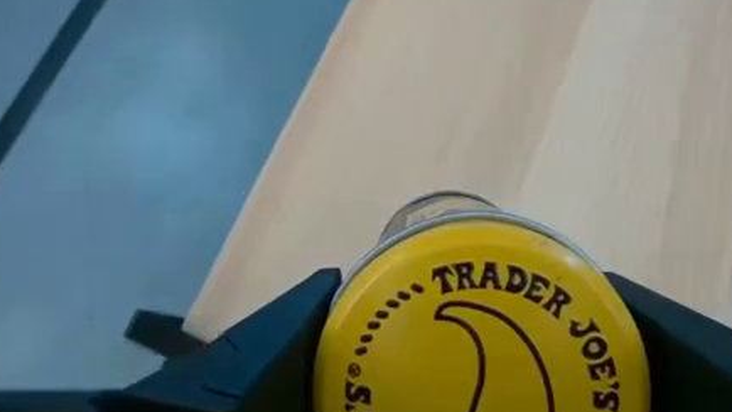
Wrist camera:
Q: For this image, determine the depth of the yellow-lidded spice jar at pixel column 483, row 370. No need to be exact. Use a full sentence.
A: In this image, the depth of the yellow-lidded spice jar at pixel column 483, row 370 is roughly 0.07 meters.
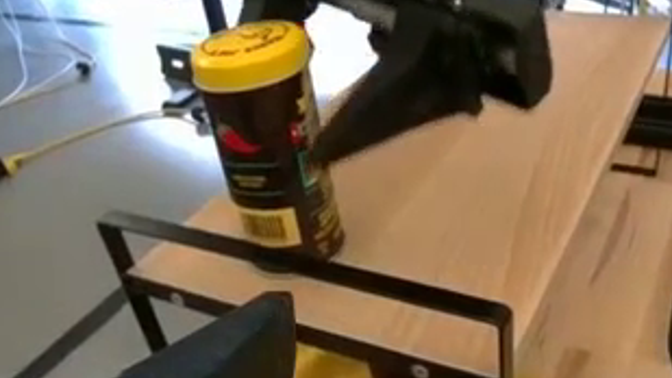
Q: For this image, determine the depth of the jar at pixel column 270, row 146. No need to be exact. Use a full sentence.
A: In this image, the depth of the jar at pixel column 270, row 146 is roughly 0.29 meters.
